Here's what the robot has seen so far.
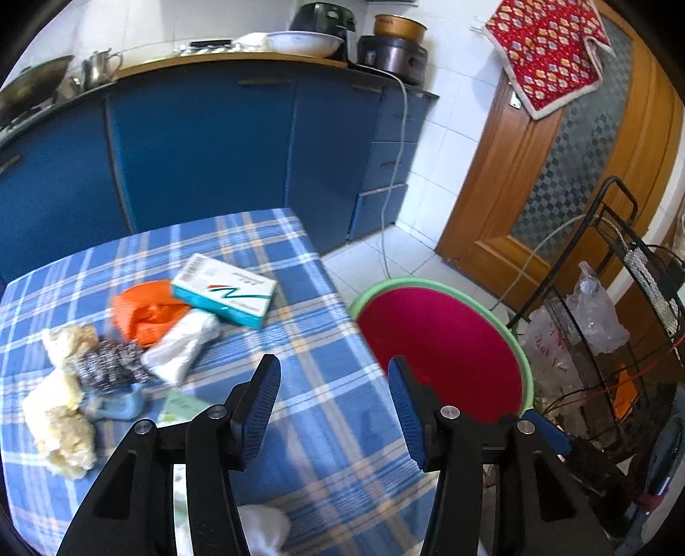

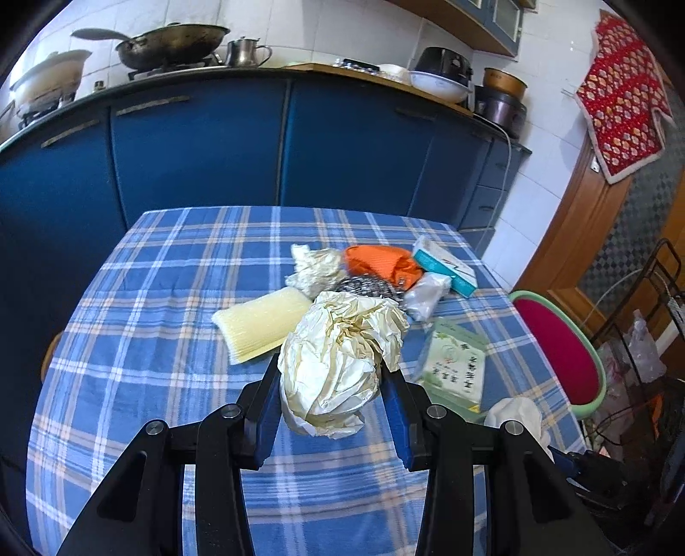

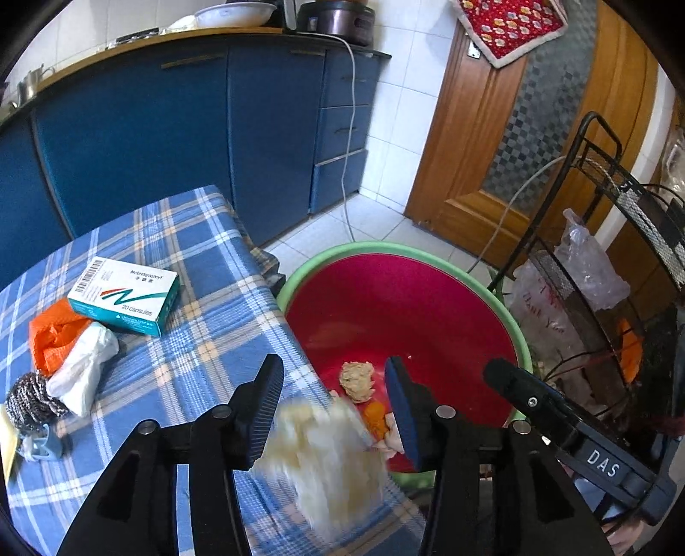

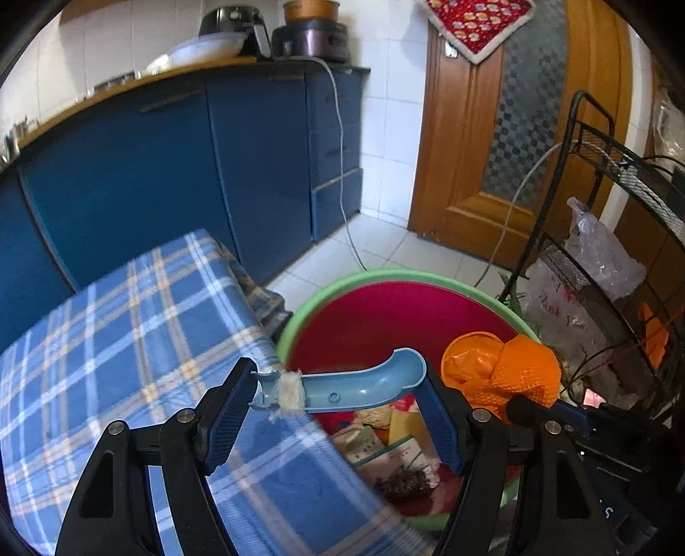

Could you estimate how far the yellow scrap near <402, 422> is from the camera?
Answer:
roughly 13.2 inches
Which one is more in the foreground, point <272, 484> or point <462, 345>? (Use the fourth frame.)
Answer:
point <272, 484>
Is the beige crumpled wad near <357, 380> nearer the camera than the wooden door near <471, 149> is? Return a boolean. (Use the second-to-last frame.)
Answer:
true
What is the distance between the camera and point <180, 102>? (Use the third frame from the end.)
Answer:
roughly 13.3 inches
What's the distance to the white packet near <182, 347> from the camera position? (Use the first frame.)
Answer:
roughly 7.1 inches
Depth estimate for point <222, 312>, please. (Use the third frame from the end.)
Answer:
roughly 8.2 inches
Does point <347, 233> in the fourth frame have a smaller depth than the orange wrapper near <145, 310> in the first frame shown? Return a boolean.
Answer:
false
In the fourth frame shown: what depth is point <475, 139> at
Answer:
roughly 31.3 inches
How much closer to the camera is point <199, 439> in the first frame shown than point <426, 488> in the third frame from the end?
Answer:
3.2 inches
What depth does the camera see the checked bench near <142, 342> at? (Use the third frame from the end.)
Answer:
roughly 7.5 inches
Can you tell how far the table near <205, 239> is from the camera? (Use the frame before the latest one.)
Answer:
roughly 9.0 inches
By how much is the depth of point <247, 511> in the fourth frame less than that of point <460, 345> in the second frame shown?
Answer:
4.4 inches
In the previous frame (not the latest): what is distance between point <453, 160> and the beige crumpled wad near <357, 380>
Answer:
roughly 38.3 inches
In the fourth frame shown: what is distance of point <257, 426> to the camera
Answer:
roughly 5.5 inches
